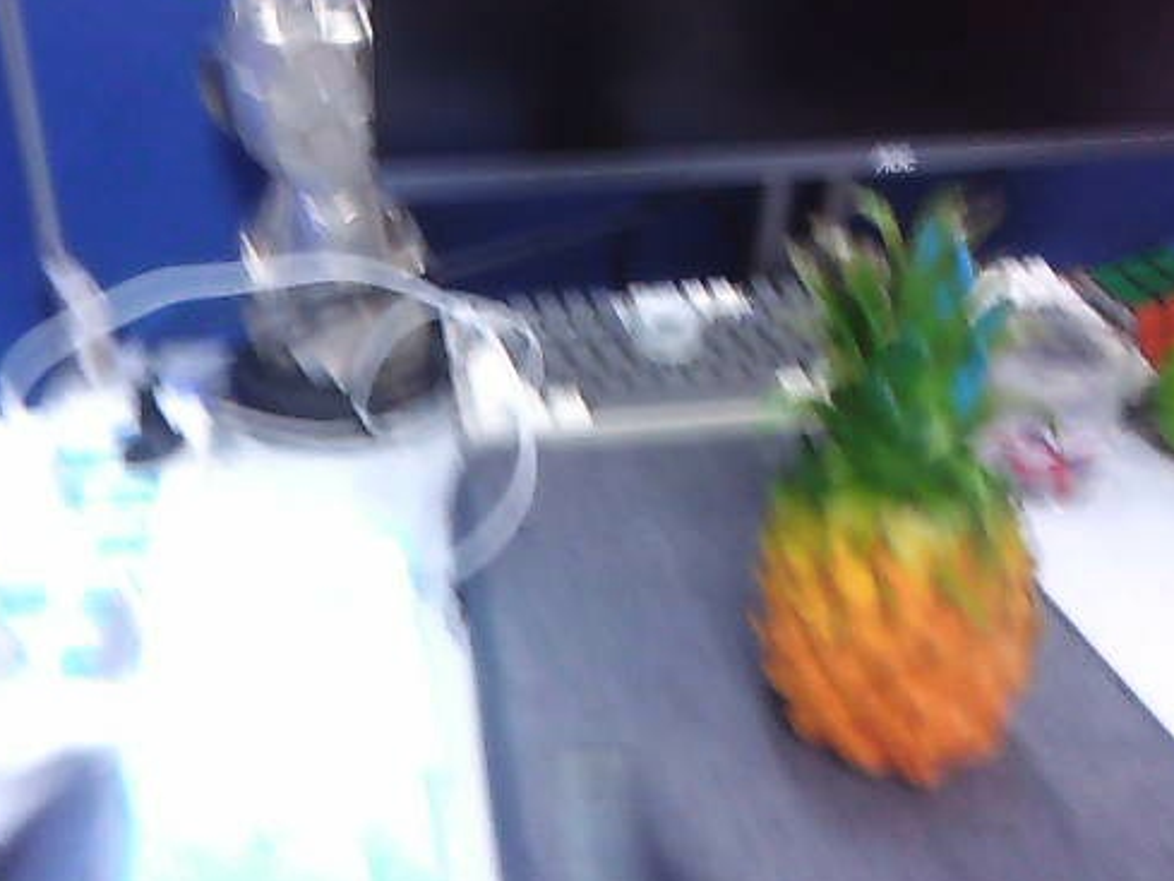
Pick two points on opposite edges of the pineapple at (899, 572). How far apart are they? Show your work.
Physical size ≈ 21.2 cm
Endpoints: (884, 773), (929, 210)
Size in pixels = √((929 − 884)² + (773 − 210)²) = 565 px
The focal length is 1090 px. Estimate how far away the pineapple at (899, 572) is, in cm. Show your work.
Distance = focal length × physical size / size in pixels = 1090 × 21.2 / 565 = 40.9 cm
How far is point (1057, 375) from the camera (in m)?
0.677
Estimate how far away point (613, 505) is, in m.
0.588
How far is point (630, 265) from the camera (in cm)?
81.1
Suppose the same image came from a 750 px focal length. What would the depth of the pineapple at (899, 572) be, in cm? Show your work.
Distance = focal length × physical size / size in pixels = 750 × 21.2 / 565 = 28.1 cm
